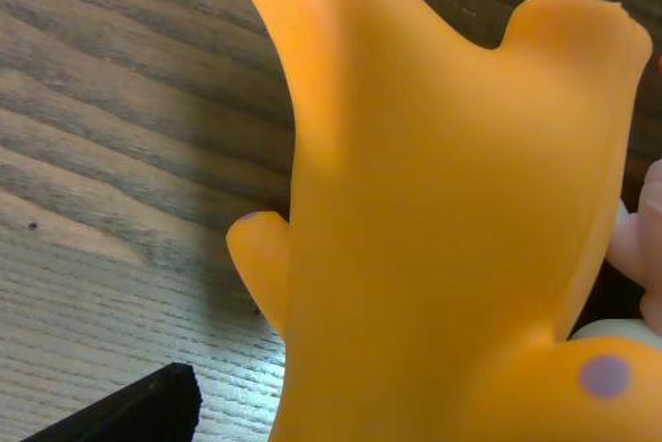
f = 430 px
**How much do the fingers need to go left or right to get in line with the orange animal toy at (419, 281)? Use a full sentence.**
Laterally, the orange animal toy at (419, 281) lies away from the gripper tips by 5 mm to the right.

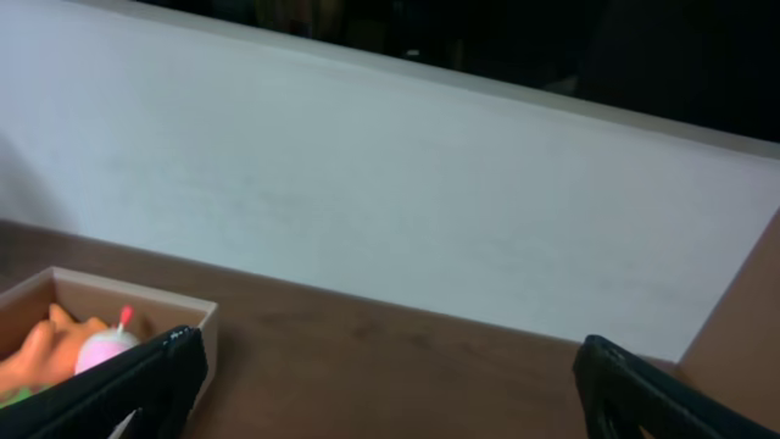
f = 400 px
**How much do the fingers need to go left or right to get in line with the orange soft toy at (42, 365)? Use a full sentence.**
Laterally, the orange soft toy at (42, 365) lies away from the gripper tips by 320 mm to the left.

